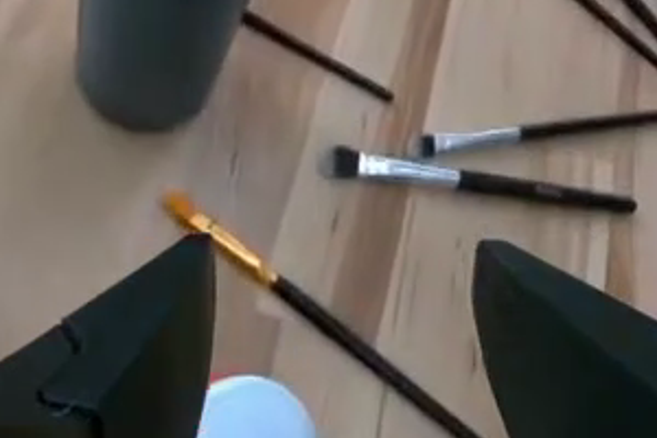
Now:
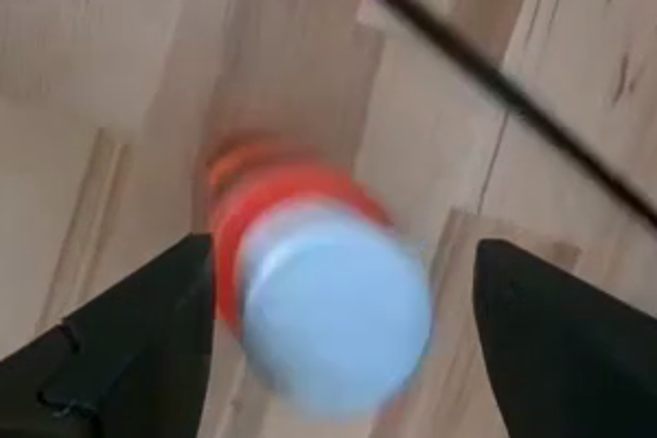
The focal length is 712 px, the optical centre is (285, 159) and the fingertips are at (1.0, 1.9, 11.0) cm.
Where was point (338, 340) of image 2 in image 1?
out of view
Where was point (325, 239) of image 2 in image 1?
[245, 384]
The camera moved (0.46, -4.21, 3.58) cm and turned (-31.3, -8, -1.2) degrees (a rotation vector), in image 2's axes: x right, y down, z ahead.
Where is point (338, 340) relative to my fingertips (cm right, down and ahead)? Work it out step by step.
Same point in image 1: out of view, so can't triangulate
Depth ≈ 9.5 cm
Right of the camera = (x - centre x) × depth / focal length = (338 - 285) × 9.5 / 712 = 0.7 cm
Down from the camera = (y - centre y) × depth / focal length = (340 - 159) × 9.5 / 712 = 2.4 cm
From the fingertips = (right, down, depth) - fingertips = (0.7, 2.4, 9.5) - (1.0, 1.9, 11.0) = (-0.3, 0.5, -1.5) cm
Would closing now pinch that exact spot? yes
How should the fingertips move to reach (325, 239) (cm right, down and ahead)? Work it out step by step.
Same point in image 1: (245, 384)
Lens distortion: small
Without the rotation = (245, 384) rotated by (31.3, 8, 1.2) degrees = (346, -16)
Parallax in y = -16 - 239 = -255 px
Pixels from centre = -16 - 159 = -175 px
Depth = (focal length × move down - pixels from centre × move ahead) / parallax = (712 × (-4.21) - (-175) × 3.58) / (-255) = (-2997.52 - (-626.5)) / (-255) = -2371.02 / (-255) = 9.3 cm
Right of the camera = (x - centre x) × depth / focal length = (325 - 285) × 9.3 / 712 = 0.5 cm
Down from the camera = (y - centre y) × depth / focal length = (239 - 159) × 9.3 / 712 = 1.0 cm
From the fingertips = (right, down, depth) - fingertips = (0.5, 1.0, 9.3) - (1.0, 1.9, 11.0) = (-0.5, -0.9, -1.7) cm
Would closing now pinch that exact spot? maybe
